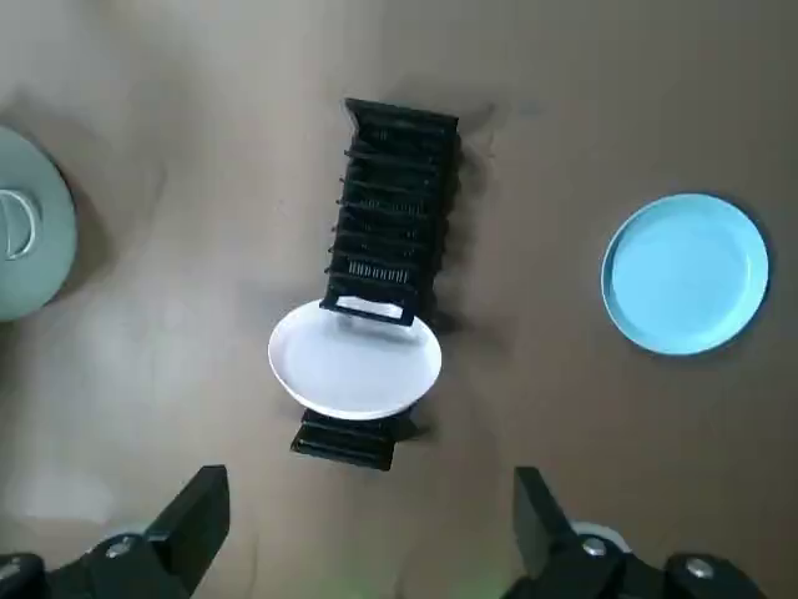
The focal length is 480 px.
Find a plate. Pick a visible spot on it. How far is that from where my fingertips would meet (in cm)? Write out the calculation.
Where the fingertips would meet: pixel (374, 471), depth: about 15.6 cm
Plate: pixel (687, 273), depth: about 56.7 cm
Forward = object depth - fingertip depth = 56.7 - 15.6 = 41.1 cm
Right of the fingertips: about 34.8 cm
Down from the fingertips: about -8.7 cm
Total distance = sqrt(forward^2 + right^2 + down^2) = sqrt(41.1^2 + 34.8^2 + (-8.7)^2) = 54.6 cm
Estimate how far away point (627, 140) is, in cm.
55.3
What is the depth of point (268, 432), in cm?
65.0
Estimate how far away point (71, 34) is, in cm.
59.1
